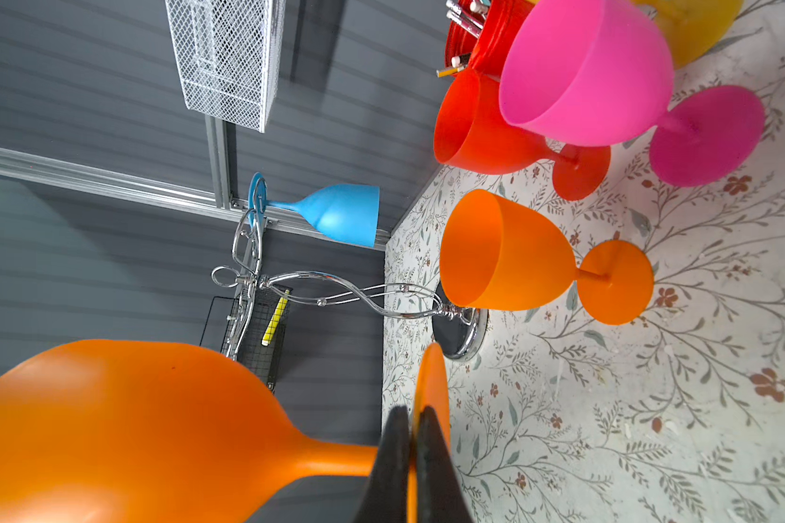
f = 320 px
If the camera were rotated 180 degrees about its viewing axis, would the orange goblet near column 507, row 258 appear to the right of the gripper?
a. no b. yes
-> a
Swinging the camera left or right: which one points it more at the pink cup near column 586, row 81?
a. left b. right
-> b
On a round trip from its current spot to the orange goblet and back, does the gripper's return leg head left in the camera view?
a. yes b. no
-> a
